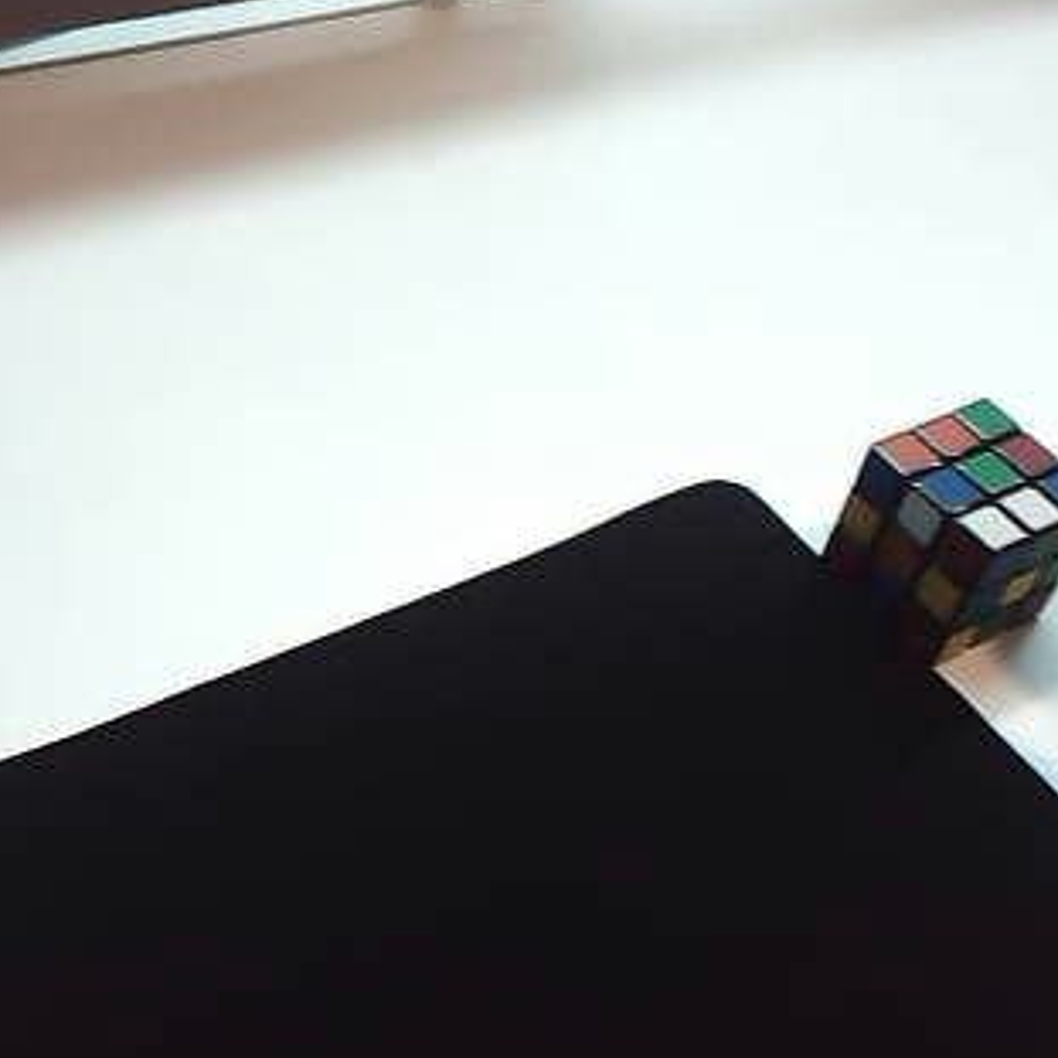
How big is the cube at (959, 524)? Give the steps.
Actual size: about 7.7 cm
Edge pixels: (884, 614), (1034, 437)
Apparent size = sqrt((1034 - 884)^2 + (614 - 437)^2) = 232 px
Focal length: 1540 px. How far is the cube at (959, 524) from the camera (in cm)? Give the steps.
Depth = focal length * actual size / apparent size = 1540 * 7.7 / 232 = 51.1 cm
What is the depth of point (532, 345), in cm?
61.1
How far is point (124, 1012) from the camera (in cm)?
40.0
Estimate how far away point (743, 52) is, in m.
0.80
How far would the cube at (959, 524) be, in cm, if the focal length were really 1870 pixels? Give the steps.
Depth = focal length * actual size / apparent size = 1870 * 7.7 / 232 = 62.1 cm
